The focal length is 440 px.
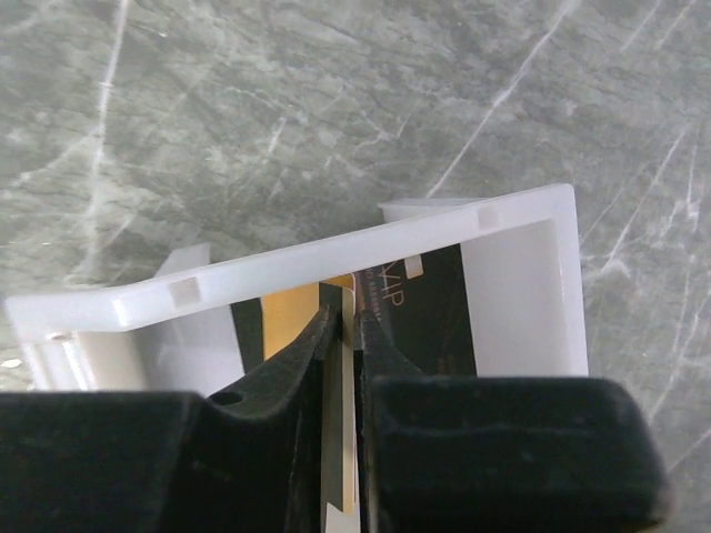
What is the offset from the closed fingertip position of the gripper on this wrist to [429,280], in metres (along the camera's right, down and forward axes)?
(0.034, -0.009, 0.057)

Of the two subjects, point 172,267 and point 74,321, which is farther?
point 172,267

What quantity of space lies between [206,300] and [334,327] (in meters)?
0.040

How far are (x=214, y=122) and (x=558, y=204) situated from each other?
13.5 cm

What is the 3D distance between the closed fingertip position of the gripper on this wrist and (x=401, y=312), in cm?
5.9

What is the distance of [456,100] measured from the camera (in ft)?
0.692

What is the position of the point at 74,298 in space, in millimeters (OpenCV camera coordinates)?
(-76, 9, 114)

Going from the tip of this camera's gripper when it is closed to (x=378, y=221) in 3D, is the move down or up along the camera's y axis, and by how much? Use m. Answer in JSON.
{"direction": "up", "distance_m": 0.037}

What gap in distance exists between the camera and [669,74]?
25.5 centimetres

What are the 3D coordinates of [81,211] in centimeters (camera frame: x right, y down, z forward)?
(-10.8, -2.0, 16.6)

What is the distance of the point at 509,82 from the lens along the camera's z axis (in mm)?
219

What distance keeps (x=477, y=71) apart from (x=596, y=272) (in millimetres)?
136

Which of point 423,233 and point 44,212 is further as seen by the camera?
point 44,212

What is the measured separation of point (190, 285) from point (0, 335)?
0.353 feet

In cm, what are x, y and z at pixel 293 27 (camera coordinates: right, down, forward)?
(-2.9, -9.9, 18.2)

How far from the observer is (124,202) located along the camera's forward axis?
17.0 cm

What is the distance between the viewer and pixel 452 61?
20.8cm

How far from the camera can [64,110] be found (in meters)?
0.159

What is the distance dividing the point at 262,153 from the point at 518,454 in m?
0.174

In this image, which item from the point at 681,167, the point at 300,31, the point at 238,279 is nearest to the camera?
the point at 238,279

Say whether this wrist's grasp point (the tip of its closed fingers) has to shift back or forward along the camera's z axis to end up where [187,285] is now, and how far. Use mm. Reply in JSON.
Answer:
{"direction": "back", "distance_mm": 39}

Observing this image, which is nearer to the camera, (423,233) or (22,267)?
(423,233)

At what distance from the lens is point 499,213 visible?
0.137 metres

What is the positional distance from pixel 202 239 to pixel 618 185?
0.230m

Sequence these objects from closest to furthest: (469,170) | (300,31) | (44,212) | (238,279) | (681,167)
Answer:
(238,279)
(44,212)
(300,31)
(469,170)
(681,167)

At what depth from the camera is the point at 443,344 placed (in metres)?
0.213

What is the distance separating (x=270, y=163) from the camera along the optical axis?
186 mm
